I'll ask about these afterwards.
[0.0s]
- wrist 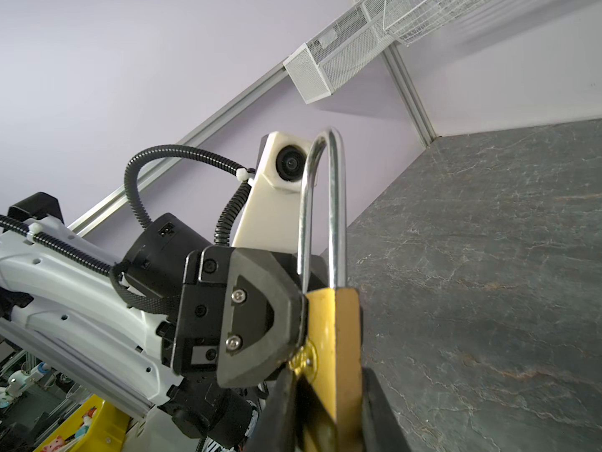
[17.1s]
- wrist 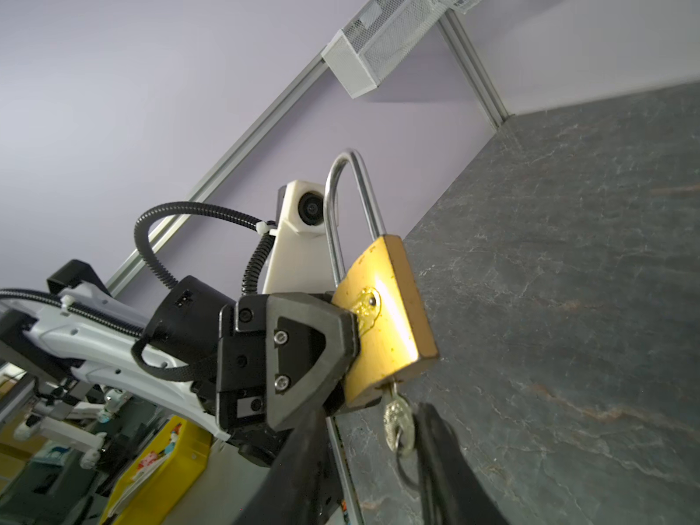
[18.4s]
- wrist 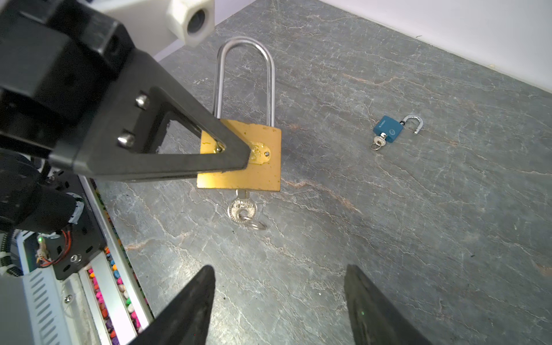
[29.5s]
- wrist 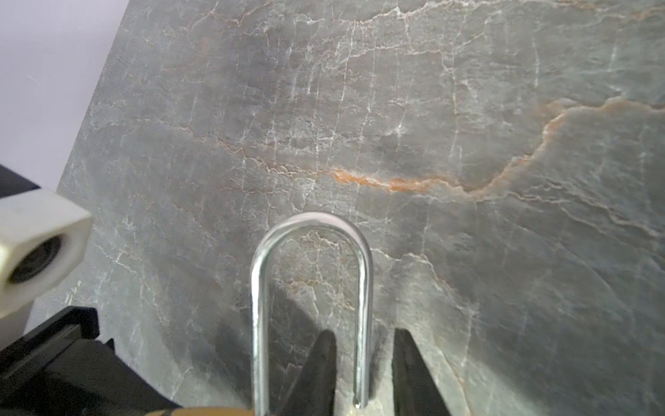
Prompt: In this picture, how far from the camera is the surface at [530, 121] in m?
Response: 0.107 meters

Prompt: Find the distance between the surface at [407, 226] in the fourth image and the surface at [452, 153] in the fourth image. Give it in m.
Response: 0.036 meters

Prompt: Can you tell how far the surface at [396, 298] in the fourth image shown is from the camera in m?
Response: 0.133 meters

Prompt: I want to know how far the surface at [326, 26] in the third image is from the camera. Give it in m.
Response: 0.510 meters

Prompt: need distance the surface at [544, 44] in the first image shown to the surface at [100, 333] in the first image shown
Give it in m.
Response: 0.788 meters

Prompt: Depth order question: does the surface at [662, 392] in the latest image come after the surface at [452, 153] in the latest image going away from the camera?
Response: no

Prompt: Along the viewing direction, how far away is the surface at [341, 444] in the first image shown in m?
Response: 0.067 meters

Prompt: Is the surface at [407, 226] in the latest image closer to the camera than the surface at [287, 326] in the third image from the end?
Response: yes

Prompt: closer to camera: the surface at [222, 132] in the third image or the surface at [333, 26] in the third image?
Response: the surface at [222, 132] in the third image

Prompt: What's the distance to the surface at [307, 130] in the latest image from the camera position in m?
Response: 0.176 meters

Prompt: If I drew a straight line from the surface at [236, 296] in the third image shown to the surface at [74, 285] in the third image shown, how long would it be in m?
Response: 0.247 meters

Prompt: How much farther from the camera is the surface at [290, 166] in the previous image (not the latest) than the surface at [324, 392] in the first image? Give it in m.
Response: 0.262 meters

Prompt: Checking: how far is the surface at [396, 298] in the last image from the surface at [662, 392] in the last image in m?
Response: 0.084 meters

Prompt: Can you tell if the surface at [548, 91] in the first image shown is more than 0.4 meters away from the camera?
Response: yes

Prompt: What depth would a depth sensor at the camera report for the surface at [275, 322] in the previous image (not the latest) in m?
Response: 0.244 meters

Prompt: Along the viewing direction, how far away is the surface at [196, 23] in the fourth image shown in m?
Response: 0.272 meters

